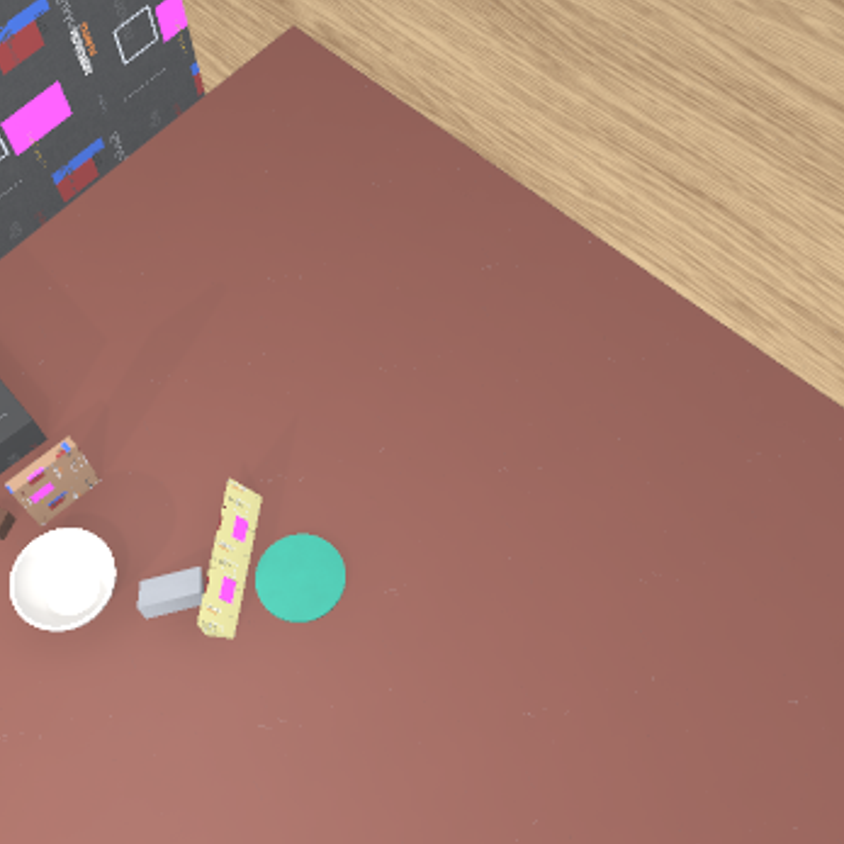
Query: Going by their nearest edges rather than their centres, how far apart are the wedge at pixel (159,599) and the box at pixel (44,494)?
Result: 0.112 m
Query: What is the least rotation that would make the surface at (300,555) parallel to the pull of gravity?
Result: 90°
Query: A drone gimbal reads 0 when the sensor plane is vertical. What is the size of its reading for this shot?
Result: 65°
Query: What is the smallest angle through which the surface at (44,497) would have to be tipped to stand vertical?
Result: 0°
